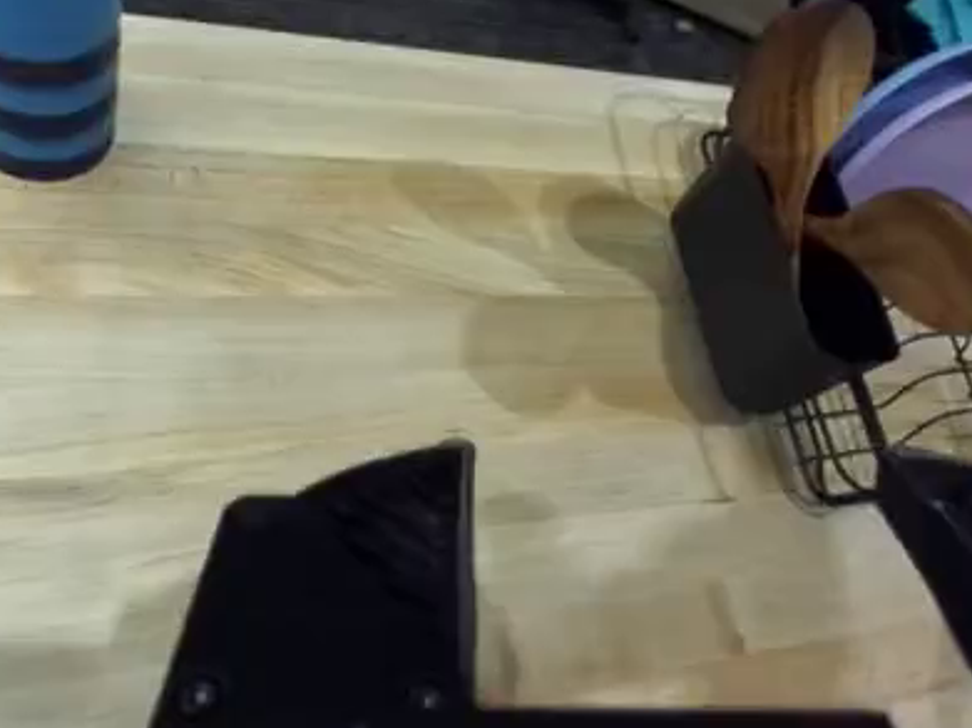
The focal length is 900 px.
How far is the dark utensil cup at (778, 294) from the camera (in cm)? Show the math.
Real size ~ 14.2 cm
Edges: (717, 159), (822, 390)
Apparent size = sqrt((822 - 717)**2 + (390 - 159)**2) = 254 px
Depth = focal length * real size / apparent size = 900 * 14.2 / 254 = 50.3 cm
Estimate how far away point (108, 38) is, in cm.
40.5
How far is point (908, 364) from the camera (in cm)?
66.4
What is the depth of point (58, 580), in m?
0.406
